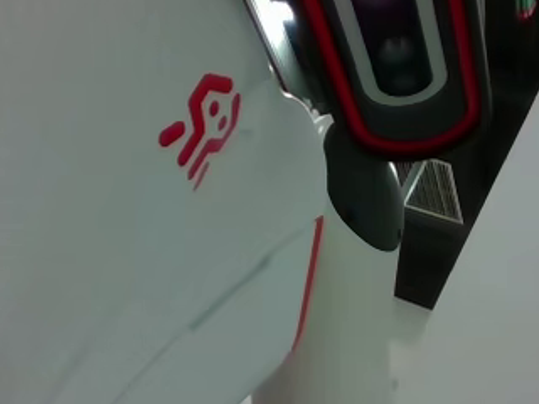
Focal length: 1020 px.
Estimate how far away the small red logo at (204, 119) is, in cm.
27.1
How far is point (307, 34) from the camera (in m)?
0.277
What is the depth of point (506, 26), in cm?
367.4
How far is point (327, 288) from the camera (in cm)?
44.6
